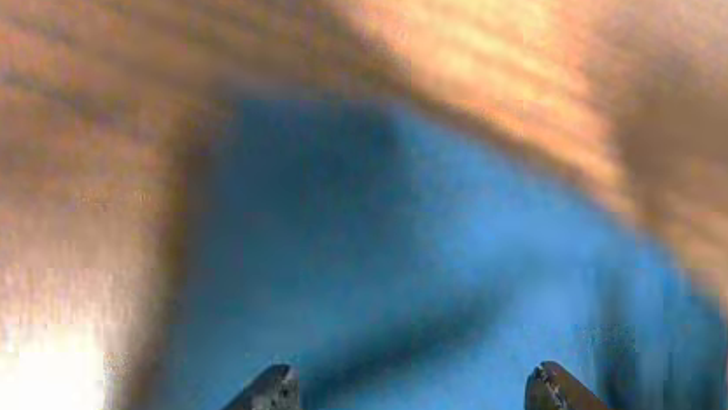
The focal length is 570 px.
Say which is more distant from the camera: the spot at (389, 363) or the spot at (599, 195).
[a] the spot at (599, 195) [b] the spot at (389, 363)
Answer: [a]
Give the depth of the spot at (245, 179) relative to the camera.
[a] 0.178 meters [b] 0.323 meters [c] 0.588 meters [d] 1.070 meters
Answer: [a]
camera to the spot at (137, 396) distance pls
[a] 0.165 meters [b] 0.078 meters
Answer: [a]
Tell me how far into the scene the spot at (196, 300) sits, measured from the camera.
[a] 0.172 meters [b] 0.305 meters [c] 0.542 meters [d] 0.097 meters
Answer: [a]
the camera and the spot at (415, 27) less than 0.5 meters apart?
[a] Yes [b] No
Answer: [a]
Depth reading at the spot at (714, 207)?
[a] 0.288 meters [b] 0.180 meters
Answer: [a]
